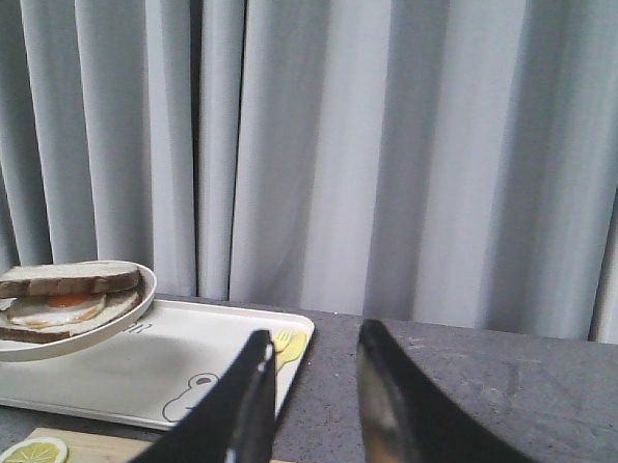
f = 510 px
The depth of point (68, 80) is 79.7 cm.
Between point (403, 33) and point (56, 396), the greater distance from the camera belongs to point (403, 33).
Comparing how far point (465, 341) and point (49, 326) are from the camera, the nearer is point (49, 326).
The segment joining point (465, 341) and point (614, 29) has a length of 43.8 cm.
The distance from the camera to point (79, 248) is 88.8 cm.
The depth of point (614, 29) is 62.3 cm.
